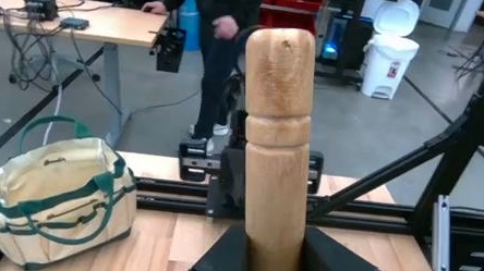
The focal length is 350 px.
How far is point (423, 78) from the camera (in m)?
4.54
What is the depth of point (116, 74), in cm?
228.7
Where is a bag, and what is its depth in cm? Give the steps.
Position in the image: (57, 211)
Endpoints: (12, 259), (107, 144)
Apparent span = sqrt((107 - 12)^2 + (259 - 144)^2) = 149 px
Actual span: about 21.1 cm
Distance from the camera = focal length * actual span / apparent span = 350 * 21.1 / 149 = 49.6 cm
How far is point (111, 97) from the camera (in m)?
2.37
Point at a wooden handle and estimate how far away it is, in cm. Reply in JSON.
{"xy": [279, 48], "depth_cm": 7.8}
